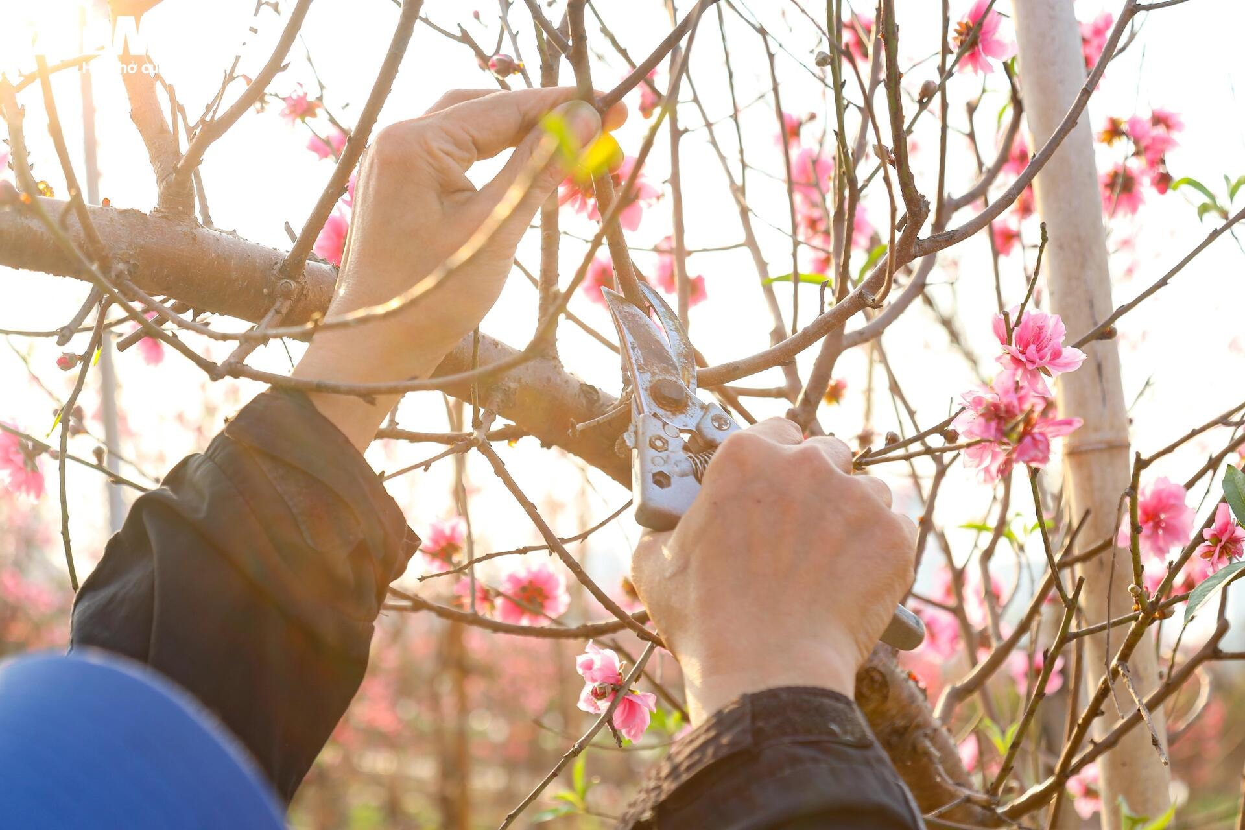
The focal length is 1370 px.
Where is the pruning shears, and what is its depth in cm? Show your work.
Position in the image: (681, 427)
Endpoints: (602, 290), (901, 648)
Size in pixels = sqrt((901 - 602)**2 + (648 - 290)**2) = 466 px
True size ~ 20.0 cm
Depth = focal length * true size / size in pixels = 1370 * 20.0 / 466 = 58.8 cm
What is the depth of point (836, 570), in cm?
47.0
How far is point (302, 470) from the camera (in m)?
0.524
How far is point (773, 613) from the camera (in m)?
0.454
